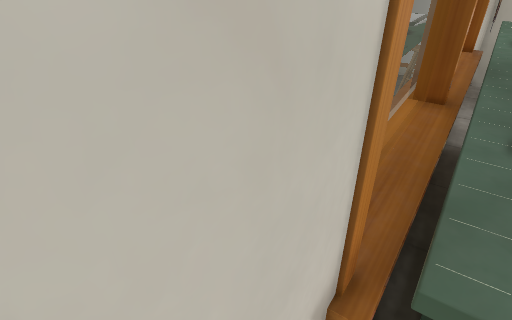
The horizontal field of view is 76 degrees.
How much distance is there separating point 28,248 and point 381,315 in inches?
55.29

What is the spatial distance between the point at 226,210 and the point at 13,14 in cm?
12.2

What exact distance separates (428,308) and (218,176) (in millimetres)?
335

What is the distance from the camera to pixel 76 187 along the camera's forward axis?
98 mm

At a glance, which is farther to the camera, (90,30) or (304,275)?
(304,275)

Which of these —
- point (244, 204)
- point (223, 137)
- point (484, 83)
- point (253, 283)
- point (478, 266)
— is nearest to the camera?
point (223, 137)

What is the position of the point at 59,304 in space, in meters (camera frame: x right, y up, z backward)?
(-0.063, -0.046, -0.105)

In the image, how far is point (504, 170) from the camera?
0.566 m

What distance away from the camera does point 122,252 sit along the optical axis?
0.120 meters

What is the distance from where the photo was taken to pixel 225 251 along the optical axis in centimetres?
18.4

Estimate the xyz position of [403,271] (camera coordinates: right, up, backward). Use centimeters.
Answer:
(64.6, -48.8, -142.9)

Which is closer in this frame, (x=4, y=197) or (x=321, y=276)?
(x=4, y=197)

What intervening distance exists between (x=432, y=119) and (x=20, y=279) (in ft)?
3.951

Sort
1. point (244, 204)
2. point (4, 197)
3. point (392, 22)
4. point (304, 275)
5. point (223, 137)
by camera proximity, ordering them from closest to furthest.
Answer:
point (4, 197), point (223, 137), point (244, 204), point (392, 22), point (304, 275)

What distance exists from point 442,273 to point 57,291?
40.5 cm

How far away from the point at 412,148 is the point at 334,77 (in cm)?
77.8

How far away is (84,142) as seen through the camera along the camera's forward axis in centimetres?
9.6

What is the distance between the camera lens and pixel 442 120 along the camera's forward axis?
1081 mm

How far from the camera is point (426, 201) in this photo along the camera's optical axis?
184.4 cm

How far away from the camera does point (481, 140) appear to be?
662 mm

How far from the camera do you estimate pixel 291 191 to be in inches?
9.44

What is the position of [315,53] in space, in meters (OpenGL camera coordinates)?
(0.037, 0.067, -0.205)

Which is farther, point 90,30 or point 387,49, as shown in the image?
point 387,49
